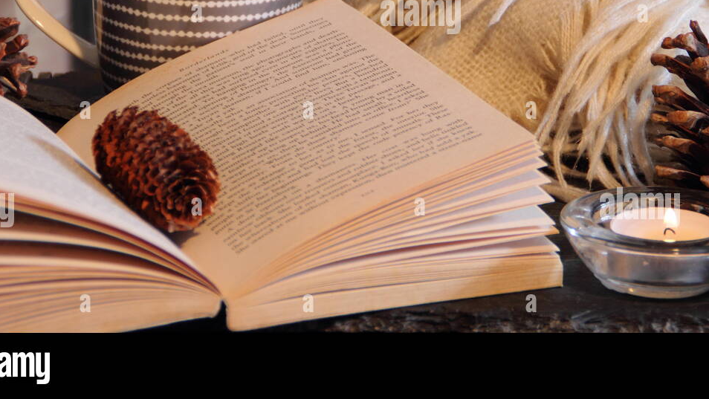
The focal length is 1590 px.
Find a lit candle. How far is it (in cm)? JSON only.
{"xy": [663, 224], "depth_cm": 53.9}
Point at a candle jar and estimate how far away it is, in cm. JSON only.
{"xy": [655, 254], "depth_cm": 51.8}
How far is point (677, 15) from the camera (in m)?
0.620
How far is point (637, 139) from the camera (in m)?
0.606
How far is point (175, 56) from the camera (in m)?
0.644
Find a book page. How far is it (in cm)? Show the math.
Location: (305, 131)
Edges: (82, 154), (526, 131)
Apparent span = √((526 - 82)² + (154 - 131)²) = 445 px
Actual span ≈ 16.2 cm
Distance = focal length · actual span / apparent span = 1590 · 16.2 / 445 = 57.9 cm
